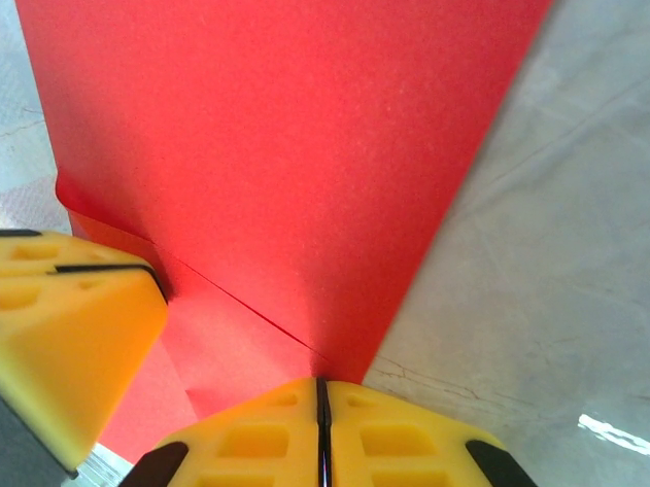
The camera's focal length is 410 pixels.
The range from the camera to the surface at (76,233) is 118 millimeters.
The z-distance from the camera to the surface at (263,314) is 90 millimeters.
From where the picture was taken, the surface at (313,372) is about 91 millimeters away.
